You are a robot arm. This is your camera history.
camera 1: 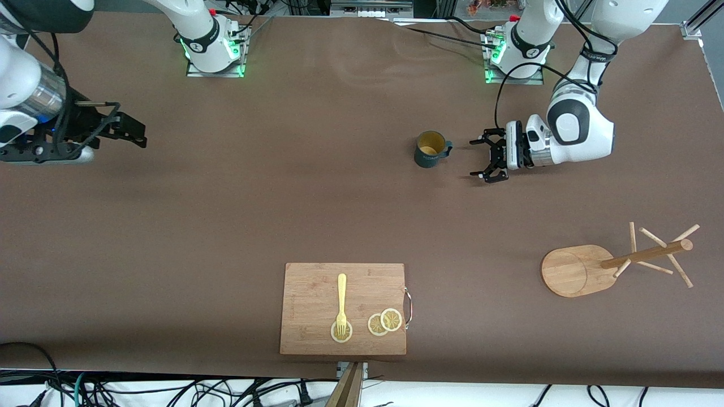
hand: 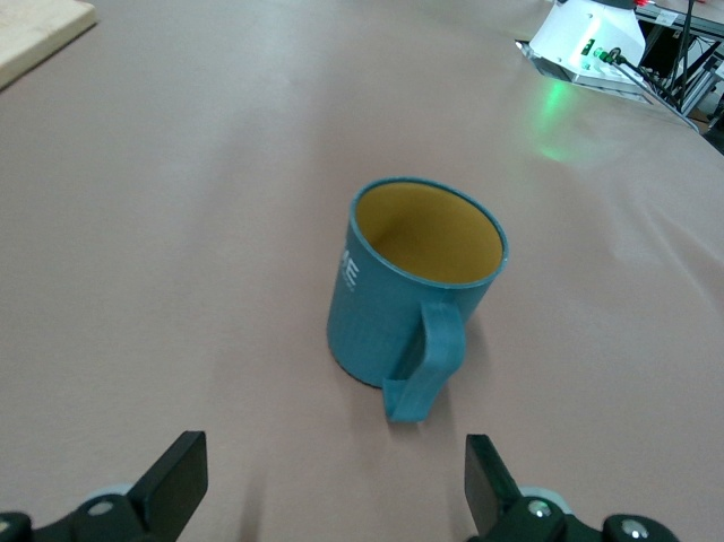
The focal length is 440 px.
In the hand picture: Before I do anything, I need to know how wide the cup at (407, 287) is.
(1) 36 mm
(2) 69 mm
2
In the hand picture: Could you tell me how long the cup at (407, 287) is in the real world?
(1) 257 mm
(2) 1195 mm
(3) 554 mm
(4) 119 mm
4
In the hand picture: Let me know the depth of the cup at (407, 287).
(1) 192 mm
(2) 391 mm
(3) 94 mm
1
